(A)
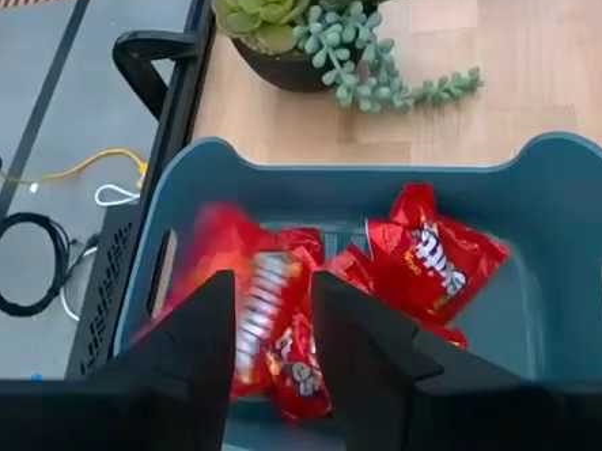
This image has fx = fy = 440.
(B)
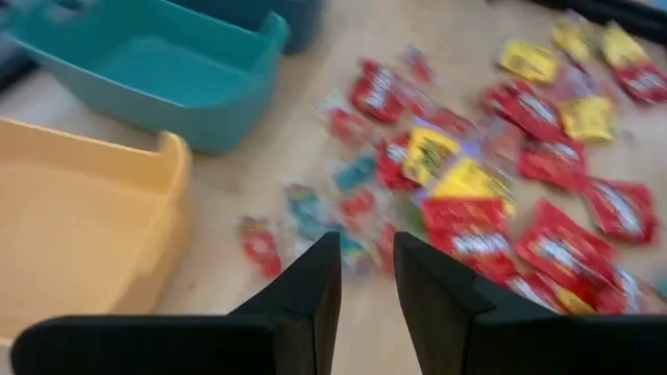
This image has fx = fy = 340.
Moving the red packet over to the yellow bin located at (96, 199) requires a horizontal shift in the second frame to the left.
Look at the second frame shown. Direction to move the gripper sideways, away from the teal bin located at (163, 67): right.
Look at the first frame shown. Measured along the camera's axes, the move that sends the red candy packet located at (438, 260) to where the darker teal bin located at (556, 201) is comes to 1.7in right, 1.1in up and 0.7in back.
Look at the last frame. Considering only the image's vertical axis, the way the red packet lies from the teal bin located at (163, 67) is down.
